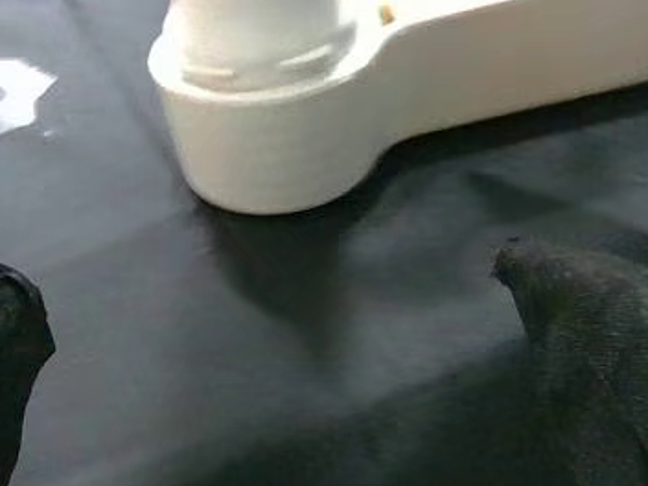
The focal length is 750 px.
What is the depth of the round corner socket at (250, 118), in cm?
18.5
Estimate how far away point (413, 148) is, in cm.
20.2
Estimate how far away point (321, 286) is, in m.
0.169
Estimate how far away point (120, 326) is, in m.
0.168
